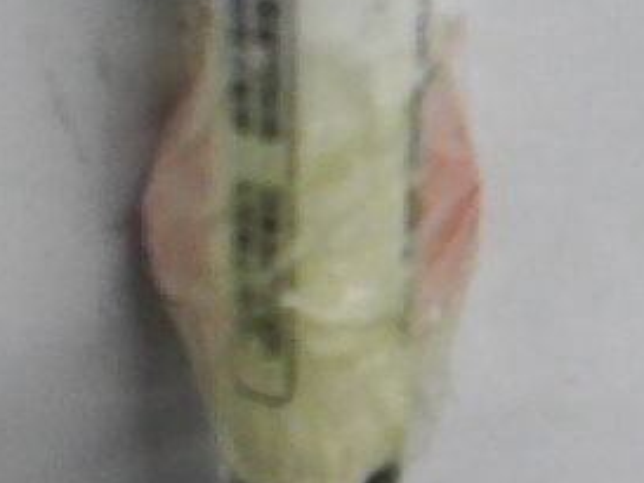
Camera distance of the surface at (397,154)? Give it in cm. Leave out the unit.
8.6
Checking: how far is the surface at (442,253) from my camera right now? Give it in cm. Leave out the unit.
11.0
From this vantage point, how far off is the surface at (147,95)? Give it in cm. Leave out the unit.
10.2
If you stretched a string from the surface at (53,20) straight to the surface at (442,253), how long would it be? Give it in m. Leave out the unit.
0.040
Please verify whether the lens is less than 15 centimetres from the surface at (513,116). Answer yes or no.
Yes
